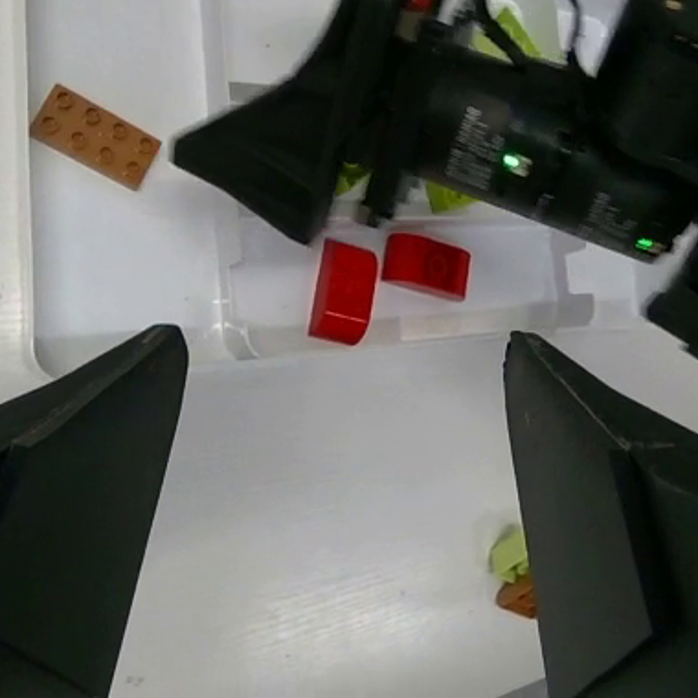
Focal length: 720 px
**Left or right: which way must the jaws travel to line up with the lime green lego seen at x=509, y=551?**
Confirmed: right.

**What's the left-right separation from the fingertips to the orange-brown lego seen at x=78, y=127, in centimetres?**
15.1 centimetres left to line up with the orange-brown lego seen at x=78, y=127.

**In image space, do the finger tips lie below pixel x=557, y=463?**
No.

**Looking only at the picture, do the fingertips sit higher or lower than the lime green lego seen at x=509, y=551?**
The fingertips are higher in the picture.

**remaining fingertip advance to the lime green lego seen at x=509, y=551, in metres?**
Approx. 0.078 metres.

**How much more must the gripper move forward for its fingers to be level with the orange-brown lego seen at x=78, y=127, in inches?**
Close to 8.7 inches.

